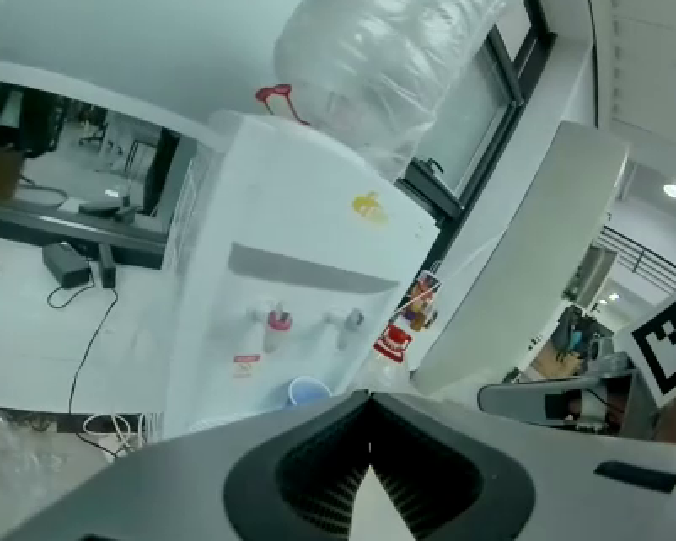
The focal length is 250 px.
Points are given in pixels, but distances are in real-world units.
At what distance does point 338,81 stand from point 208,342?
0.332 m

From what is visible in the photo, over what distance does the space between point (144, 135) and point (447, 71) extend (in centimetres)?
84.9

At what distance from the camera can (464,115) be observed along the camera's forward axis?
3.720 ft

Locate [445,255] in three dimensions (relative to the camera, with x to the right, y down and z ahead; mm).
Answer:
(663, -96, 1477)

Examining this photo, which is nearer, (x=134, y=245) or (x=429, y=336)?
(x=134, y=245)

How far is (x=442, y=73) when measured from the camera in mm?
258

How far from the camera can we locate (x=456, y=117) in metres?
1.113

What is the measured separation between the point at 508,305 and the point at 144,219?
1690mm

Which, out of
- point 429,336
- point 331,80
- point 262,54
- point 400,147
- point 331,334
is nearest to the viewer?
point 331,80

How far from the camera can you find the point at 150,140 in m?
0.668

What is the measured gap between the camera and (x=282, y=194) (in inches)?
8.15

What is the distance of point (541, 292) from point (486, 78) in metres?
1.210

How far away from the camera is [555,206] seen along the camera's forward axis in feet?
3.443

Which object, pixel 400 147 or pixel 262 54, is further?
pixel 262 54

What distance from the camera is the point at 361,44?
0.227 metres

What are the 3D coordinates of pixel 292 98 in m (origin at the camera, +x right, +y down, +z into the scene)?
(-0.059, -0.209, 0.277)

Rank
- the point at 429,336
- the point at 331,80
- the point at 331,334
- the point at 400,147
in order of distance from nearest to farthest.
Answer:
the point at 331,80 < the point at 400,147 < the point at 331,334 < the point at 429,336

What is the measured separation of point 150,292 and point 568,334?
298.2 centimetres

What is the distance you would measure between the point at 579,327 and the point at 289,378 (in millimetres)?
2877

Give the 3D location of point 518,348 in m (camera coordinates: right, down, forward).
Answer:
(0.939, 0.410, 1.108)

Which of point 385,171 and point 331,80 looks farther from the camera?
point 385,171

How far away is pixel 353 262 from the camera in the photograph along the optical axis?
0.943ft

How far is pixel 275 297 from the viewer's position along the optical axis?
29.9 centimetres
